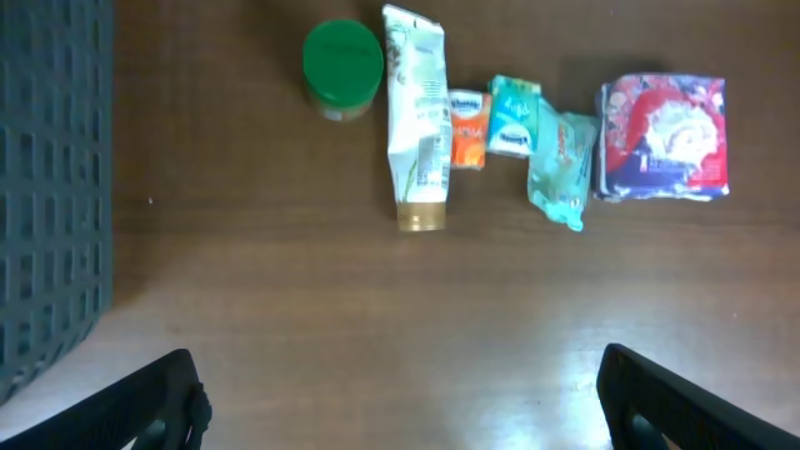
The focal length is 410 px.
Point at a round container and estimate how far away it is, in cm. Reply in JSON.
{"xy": [343, 54], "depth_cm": 32.9}
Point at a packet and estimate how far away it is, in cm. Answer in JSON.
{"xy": [470, 104], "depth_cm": 40.7}
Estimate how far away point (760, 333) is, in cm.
50.4
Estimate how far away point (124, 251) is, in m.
0.383
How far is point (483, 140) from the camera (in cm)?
40.7
